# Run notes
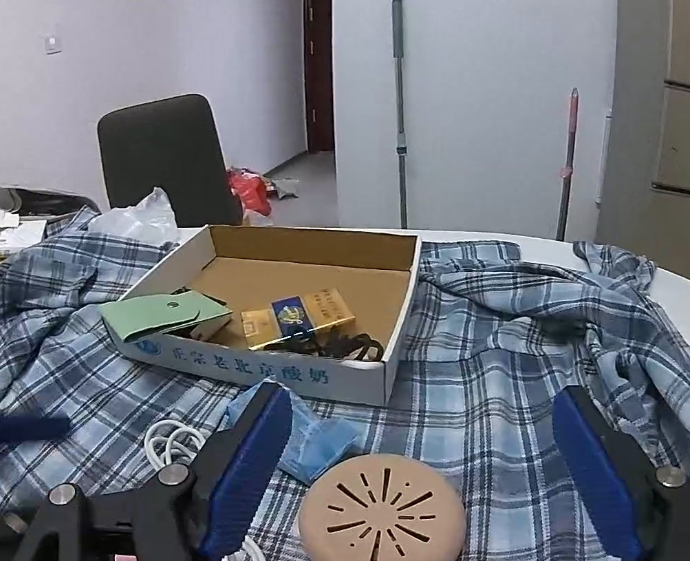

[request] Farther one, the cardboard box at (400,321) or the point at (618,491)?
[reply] the cardboard box at (400,321)
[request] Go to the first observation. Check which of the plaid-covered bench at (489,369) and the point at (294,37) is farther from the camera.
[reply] the point at (294,37)
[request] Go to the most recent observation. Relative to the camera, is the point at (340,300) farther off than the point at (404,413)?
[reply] yep
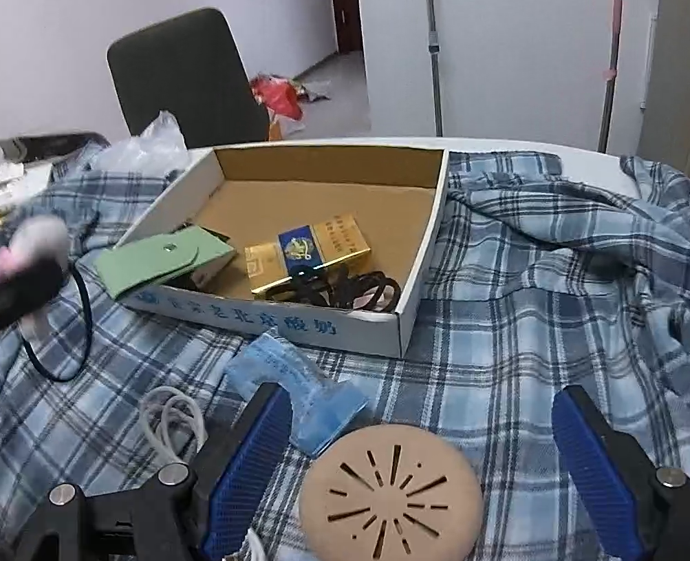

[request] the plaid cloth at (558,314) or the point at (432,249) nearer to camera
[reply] the plaid cloth at (558,314)
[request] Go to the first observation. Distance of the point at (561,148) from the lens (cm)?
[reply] ~123.0 cm
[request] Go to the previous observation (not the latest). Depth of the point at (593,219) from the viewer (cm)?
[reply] ~130.4 cm
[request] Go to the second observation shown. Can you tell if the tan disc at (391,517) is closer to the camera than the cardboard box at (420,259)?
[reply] yep
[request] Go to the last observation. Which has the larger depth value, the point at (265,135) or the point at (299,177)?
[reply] the point at (265,135)
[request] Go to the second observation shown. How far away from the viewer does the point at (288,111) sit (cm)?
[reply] ~244.2 cm
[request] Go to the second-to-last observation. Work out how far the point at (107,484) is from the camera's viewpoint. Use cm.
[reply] ~21.7 cm
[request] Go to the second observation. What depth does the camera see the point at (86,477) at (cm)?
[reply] ~20.8 cm
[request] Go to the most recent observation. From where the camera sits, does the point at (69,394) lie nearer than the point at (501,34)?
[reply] yep
